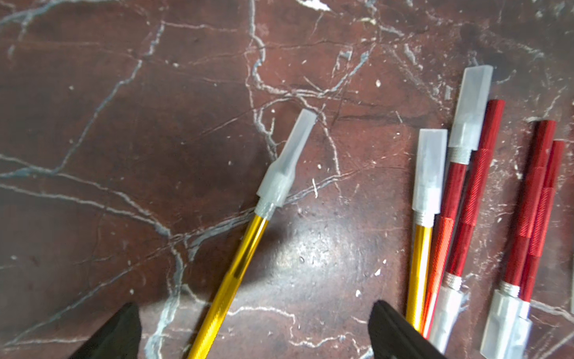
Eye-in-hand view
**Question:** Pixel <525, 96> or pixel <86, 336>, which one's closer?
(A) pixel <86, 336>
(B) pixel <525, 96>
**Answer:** (A) pixel <86, 336>

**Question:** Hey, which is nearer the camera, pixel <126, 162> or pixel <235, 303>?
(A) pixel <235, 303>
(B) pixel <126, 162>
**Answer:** (B) pixel <126, 162>

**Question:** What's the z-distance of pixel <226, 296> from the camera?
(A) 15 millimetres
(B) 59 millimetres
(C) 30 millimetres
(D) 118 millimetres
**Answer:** (D) 118 millimetres

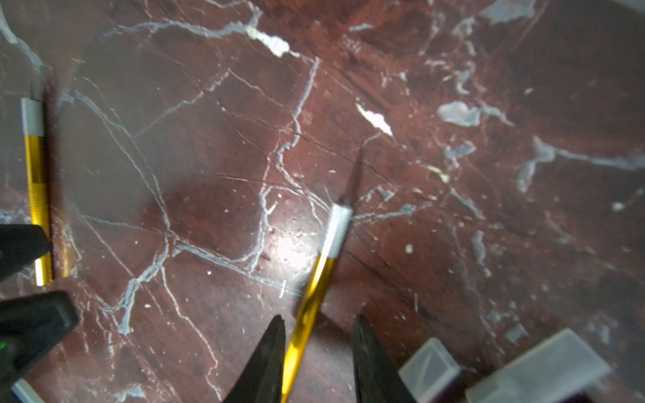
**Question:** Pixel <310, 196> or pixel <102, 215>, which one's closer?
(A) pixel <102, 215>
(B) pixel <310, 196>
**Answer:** (B) pixel <310, 196>

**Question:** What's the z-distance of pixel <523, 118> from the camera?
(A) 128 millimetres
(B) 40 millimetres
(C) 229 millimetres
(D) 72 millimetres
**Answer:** (D) 72 millimetres

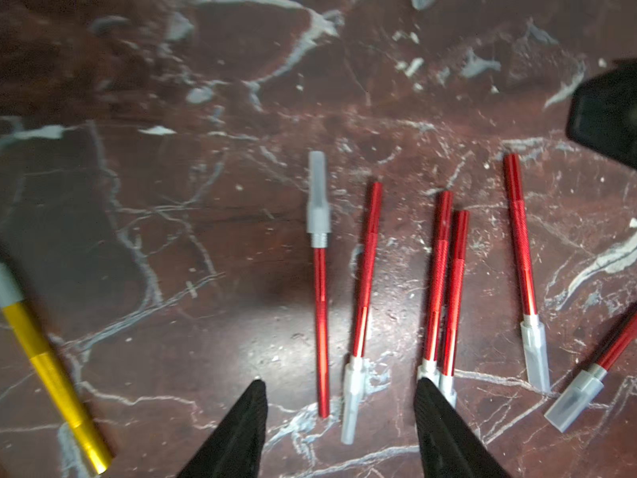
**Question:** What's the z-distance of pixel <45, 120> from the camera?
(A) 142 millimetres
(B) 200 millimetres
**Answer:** (A) 142 millimetres

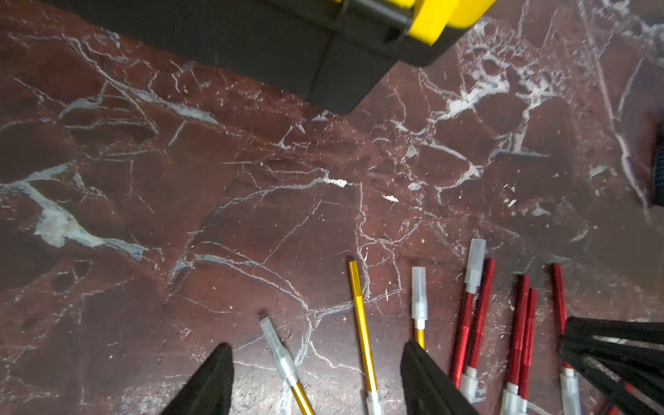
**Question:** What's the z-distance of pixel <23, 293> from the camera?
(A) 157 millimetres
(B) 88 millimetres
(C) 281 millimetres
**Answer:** (A) 157 millimetres

